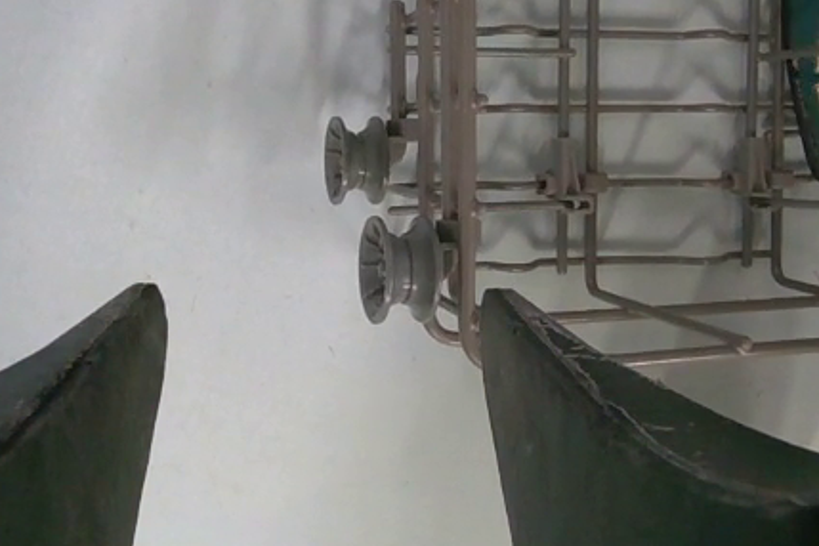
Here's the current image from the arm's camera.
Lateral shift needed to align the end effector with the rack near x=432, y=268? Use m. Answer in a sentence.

For the fingers to line up with the rack, the hand should shift 0.030m right.

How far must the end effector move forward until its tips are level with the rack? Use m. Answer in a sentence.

The approach depth from the fingertips to the rack is about 0.044m.

